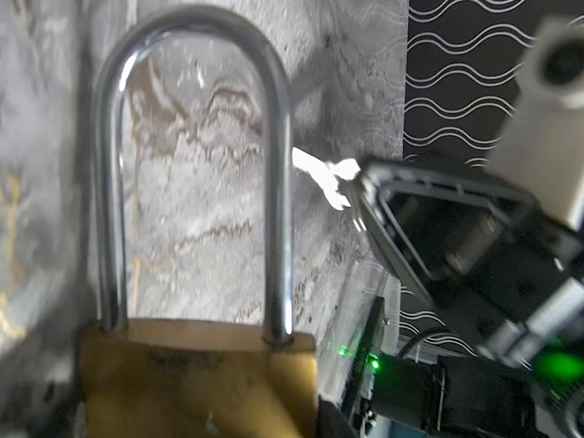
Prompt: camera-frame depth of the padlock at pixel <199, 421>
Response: 8.2 centimetres.

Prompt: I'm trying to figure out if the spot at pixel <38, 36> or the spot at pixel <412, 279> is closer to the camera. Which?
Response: The spot at pixel <38, 36>.

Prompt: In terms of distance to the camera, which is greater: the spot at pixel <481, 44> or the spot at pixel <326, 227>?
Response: The spot at pixel <481, 44>.

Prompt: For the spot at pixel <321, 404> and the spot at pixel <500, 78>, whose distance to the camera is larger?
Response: The spot at pixel <500, 78>.

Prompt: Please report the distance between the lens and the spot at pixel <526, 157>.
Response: 21.5 centimetres.

